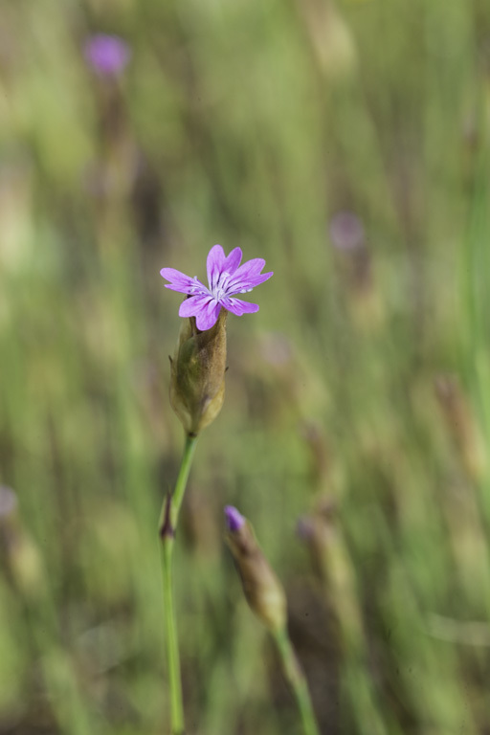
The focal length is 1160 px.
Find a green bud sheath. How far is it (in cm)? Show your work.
Pixel: (199, 374)
Edges: (191, 435), (221, 309)
Span in pixels = sqrt((221 - 191)**2 + (435 - 309)**2) = 130 px
Physical span ~ 1.3 cm
Distance = focal length * physical span / span in pixels = 1160 * 1.3 / 130 = 11.6 cm
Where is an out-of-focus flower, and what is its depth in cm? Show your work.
Pixel: (256, 572)
Edges: (227, 505), (279, 630)
Span in pixels = sqrt((279 - 227)**2 + (630 - 505)**2) = 135 px
Physical span ~ 1.5 cm
Distance = focal length * physical span / span in pixels = 1160 * 1.5 / 135 = 12.9 cm
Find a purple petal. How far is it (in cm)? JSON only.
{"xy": [248, 277], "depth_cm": 11.7}
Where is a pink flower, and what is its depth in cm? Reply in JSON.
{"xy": [218, 286], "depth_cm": 11.8}
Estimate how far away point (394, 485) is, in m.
0.175
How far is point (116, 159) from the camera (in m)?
0.178
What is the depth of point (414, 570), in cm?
18.3
